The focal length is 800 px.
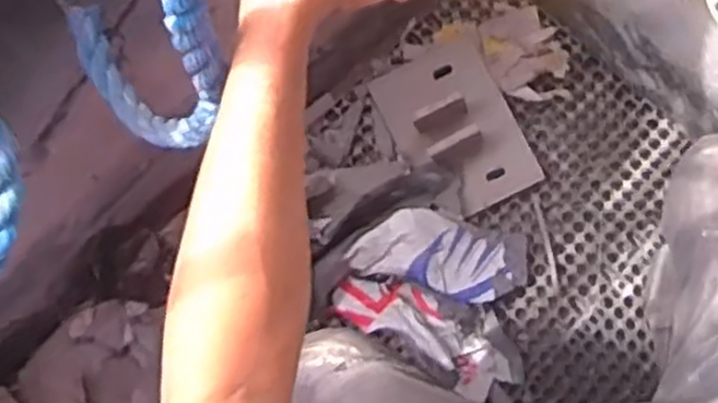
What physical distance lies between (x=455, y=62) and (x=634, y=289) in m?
0.446

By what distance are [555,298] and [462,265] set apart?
0.540 ft

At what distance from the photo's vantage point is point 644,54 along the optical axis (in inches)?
46.54

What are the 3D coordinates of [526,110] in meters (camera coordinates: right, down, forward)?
(0.270, -0.146, 1.270)

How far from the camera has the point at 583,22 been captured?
49.00 inches

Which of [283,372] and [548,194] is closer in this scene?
[283,372]

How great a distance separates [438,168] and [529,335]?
28.7 cm

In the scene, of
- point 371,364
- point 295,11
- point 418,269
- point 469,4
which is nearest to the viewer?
point 295,11

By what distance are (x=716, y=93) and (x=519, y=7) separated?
34.1cm

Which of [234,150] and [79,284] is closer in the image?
[234,150]

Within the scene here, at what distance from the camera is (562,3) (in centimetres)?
124.7

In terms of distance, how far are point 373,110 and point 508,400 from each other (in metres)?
0.486

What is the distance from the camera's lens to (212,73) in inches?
18.90

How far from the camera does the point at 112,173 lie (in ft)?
3.365

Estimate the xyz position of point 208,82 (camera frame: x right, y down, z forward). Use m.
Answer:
(-0.089, -0.071, 0.486)

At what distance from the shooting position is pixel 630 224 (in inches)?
48.57

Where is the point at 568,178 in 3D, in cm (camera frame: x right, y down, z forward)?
(33.4, -3.6, 125.3)

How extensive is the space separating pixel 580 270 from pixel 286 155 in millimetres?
865

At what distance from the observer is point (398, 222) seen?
1.136 meters

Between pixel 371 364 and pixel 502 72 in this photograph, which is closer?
pixel 371 364

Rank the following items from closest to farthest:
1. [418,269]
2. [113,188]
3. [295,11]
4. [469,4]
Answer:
[295,11]
[113,188]
[418,269]
[469,4]

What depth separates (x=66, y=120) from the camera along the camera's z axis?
3.167 ft

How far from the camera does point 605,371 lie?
3.912 feet
